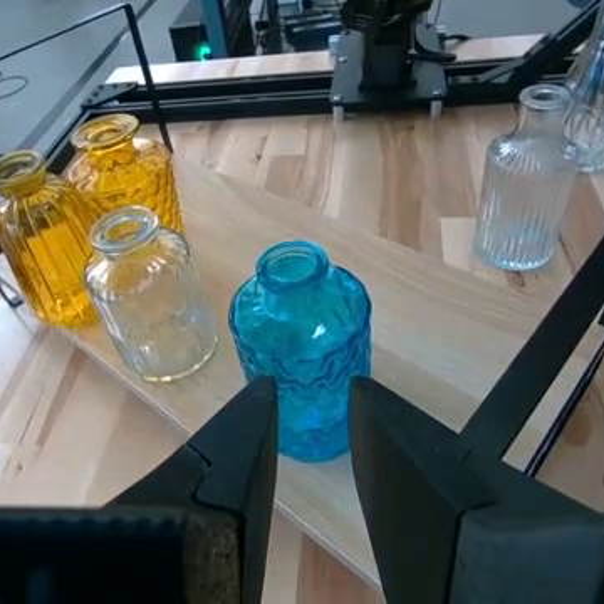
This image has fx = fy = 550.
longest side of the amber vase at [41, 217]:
11.6 cm
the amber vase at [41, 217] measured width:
6.2 cm
